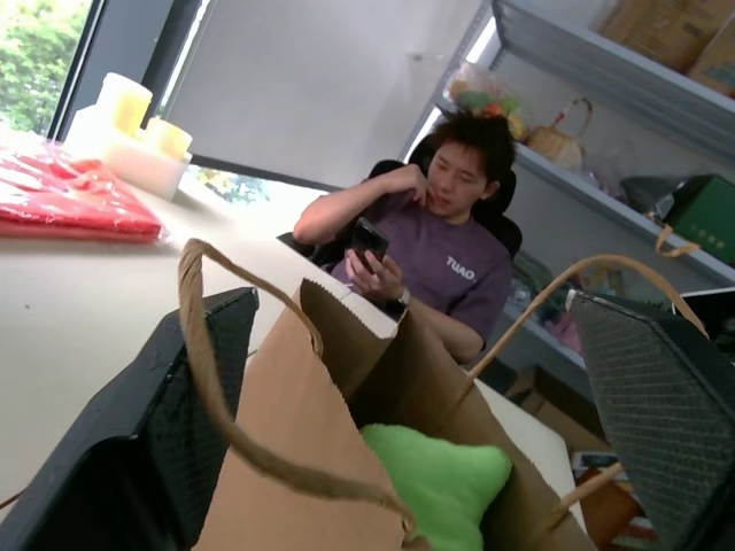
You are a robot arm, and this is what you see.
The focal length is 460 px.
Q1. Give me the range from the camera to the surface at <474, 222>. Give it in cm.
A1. Close to 120.2 centimeters.

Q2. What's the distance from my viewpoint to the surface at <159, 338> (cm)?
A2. Roughly 7.1 centimeters from the viewpoint.

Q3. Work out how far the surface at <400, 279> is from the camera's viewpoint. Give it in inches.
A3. Estimated at 38.5 inches.

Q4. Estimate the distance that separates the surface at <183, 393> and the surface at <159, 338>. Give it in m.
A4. About 0.010 meters.

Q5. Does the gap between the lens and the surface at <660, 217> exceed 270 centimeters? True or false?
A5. False.

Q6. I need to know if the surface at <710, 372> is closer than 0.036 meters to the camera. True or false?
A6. False.

